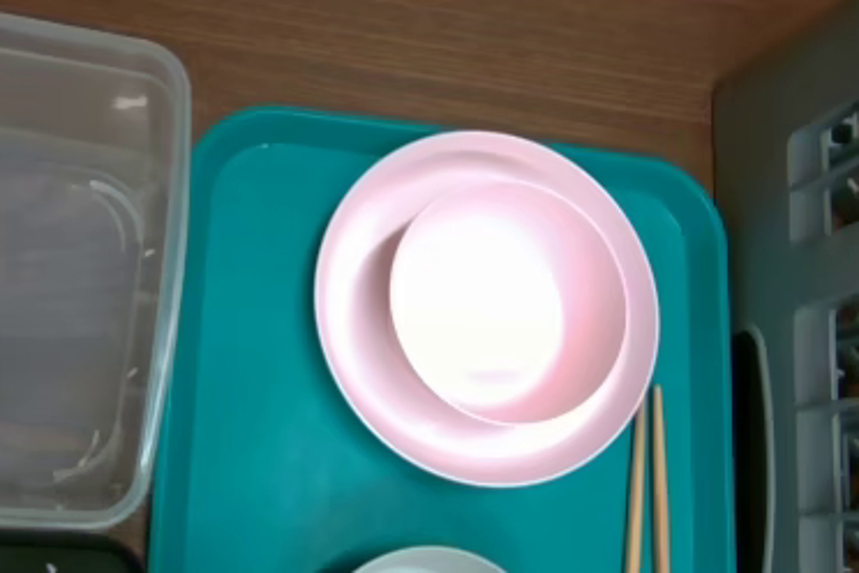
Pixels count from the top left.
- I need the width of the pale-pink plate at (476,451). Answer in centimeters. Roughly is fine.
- 18 cm
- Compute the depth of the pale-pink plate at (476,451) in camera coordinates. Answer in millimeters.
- 379 mm
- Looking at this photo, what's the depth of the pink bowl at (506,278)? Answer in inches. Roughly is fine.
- 16 in
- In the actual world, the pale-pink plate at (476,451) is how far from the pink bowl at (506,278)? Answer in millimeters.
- 95 mm
